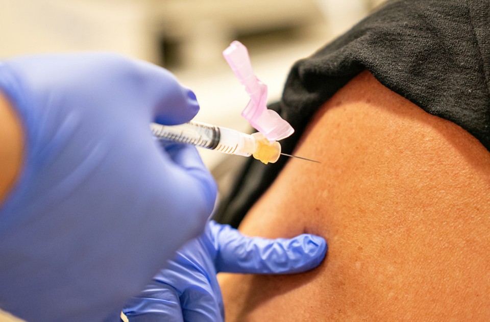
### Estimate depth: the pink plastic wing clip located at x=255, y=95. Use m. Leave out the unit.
0.252

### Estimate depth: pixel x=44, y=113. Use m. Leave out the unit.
0.192

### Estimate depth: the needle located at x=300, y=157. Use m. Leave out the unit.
0.295

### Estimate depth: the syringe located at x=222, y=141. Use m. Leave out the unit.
0.258

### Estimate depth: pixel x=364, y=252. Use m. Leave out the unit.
0.258

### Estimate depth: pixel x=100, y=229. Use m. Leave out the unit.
0.199

